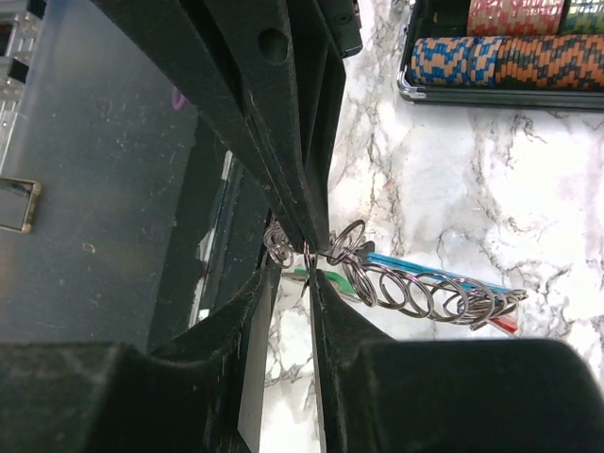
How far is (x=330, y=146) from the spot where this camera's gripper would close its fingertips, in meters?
0.06

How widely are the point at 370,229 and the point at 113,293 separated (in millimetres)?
334

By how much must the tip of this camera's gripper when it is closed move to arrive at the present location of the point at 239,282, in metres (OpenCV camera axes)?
(-0.065, 0.039, 0.255)

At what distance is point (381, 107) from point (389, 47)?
0.07 meters

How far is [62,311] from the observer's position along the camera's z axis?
49.7 centimetres

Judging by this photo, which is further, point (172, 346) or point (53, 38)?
point (53, 38)

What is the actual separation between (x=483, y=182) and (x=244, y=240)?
9.64 inches

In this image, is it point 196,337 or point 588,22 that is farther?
point 588,22

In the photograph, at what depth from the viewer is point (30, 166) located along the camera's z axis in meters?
0.57

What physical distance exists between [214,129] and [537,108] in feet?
1.03

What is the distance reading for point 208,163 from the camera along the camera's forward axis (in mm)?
441

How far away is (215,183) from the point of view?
432 mm

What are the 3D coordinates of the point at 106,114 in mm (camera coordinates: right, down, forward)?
(-284, -163, 526)

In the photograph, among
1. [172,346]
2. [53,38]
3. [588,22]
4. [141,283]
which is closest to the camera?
[172,346]

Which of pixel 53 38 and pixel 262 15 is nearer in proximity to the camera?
pixel 262 15

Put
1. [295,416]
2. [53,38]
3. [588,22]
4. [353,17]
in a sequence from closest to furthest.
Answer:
[353,17] → [588,22] → [295,416] → [53,38]

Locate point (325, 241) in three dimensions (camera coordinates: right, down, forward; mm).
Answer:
(8, 5, 148)

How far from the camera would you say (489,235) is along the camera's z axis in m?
0.32

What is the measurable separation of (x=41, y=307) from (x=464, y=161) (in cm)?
57.2

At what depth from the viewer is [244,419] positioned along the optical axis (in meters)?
0.09

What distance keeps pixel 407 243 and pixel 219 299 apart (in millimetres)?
211

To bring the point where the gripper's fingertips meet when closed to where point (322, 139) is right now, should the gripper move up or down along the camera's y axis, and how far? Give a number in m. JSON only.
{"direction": "up", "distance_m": 0.056}

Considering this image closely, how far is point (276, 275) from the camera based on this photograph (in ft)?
1.26

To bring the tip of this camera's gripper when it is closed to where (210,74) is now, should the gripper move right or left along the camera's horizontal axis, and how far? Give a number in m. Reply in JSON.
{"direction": "left", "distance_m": 0.020}

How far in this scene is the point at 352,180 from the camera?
1.220 ft

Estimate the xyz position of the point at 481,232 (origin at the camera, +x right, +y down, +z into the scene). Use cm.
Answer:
(15.4, 0.4, 32.0)

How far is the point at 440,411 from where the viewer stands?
30 millimetres
